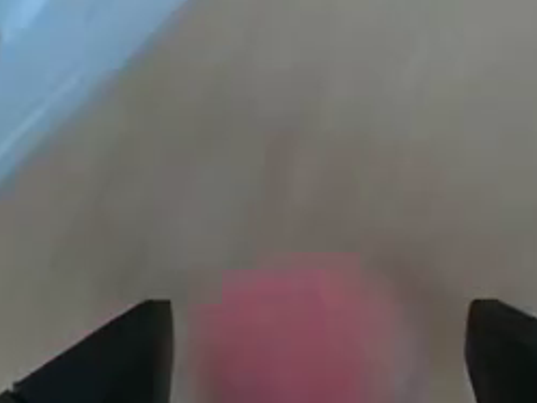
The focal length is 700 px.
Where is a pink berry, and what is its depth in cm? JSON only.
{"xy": [300, 367], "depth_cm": 12.2}
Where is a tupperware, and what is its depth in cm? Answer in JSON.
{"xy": [33, 113], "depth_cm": 11.9}
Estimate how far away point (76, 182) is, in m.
0.120
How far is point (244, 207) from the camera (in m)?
0.120
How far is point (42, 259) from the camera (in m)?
0.121
